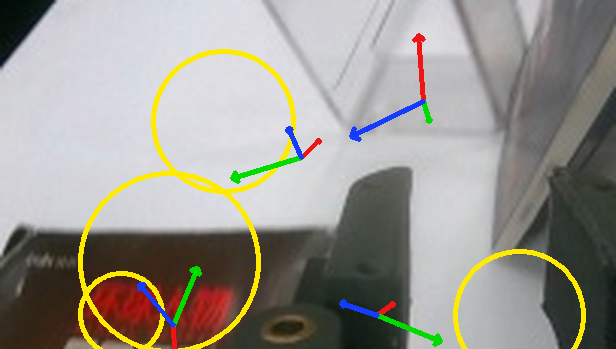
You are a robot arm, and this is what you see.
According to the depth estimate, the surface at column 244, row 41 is 40.3 centimeters from the camera.
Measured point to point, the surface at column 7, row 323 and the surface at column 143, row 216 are 7.8 centimeters apart.
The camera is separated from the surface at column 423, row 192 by 27.6 centimeters.
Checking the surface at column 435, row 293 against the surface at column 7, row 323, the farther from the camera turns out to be the surface at column 7, row 323.
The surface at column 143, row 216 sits 34.4 centimeters from the camera.
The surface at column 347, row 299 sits 7.3 centimeters from the camera.
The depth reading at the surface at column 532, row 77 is 23.3 centimeters.
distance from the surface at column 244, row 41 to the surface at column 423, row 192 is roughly 17.6 centimeters
